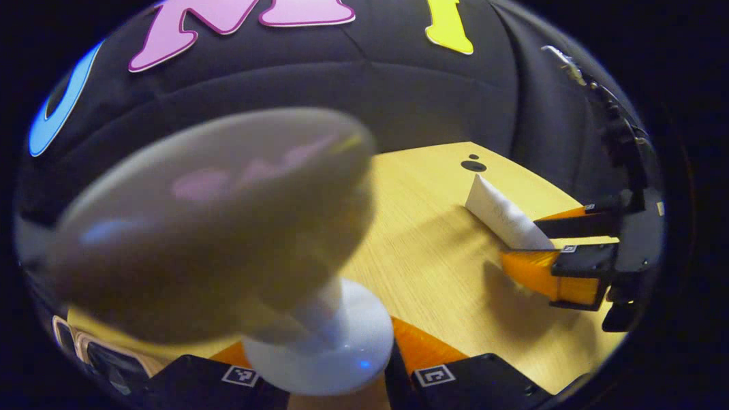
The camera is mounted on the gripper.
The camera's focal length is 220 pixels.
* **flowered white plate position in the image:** No flowered white plate in this image
* **the wooden worktop near (435, 257) z-depth:** 23.3 centimetres
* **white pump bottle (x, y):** Not in view
